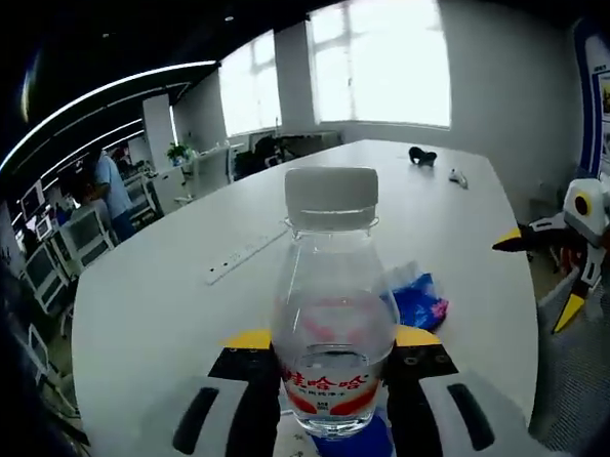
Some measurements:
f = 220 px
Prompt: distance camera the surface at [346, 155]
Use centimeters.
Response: approx. 127.0 centimeters

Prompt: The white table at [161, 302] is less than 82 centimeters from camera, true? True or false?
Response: true

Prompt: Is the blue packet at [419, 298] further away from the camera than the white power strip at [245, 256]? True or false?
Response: false

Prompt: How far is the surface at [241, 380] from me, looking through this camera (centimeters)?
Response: approx. 6.2 centimeters

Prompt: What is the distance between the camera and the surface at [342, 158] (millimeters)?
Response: approx. 1196 millimeters

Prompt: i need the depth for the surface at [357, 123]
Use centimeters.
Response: approx. 233.9 centimeters

